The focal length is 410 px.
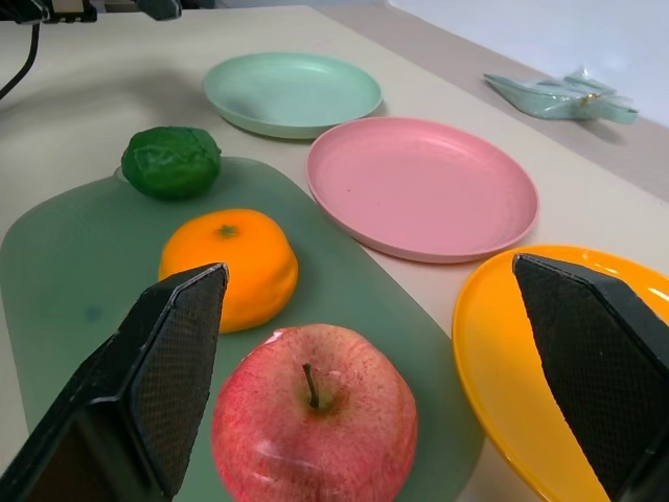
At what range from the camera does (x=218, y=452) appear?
0.151 m

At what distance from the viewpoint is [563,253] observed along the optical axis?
297 mm

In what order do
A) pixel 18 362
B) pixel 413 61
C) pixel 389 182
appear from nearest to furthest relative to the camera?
pixel 18 362 → pixel 389 182 → pixel 413 61

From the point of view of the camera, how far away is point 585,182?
1.339 feet

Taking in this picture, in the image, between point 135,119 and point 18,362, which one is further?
point 135,119

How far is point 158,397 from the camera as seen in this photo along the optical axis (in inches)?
2.52

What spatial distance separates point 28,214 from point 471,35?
66.6 cm

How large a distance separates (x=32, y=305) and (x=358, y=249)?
21.1cm

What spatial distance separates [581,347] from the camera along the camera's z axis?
0.244 ft

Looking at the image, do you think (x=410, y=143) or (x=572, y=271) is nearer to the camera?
(x=572, y=271)

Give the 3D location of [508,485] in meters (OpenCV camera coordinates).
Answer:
(0.087, 0.114, 0.197)

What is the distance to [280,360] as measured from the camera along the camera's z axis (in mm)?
167

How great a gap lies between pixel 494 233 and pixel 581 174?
17.6cm

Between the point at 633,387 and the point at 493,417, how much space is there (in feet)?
0.567

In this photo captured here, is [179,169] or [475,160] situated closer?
[179,169]

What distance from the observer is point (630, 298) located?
71mm

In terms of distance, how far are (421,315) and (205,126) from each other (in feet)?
0.948

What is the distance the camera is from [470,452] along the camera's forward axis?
0.677ft

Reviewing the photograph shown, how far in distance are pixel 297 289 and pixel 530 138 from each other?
0.350 metres

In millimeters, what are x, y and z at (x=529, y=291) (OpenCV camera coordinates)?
(46, 9, 94)

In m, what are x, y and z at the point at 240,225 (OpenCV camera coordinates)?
(-0.049, -0.014, 0.232)

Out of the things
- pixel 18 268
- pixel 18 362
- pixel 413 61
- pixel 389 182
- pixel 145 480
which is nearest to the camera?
pixel 145 480

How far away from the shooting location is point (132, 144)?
298 millimetres
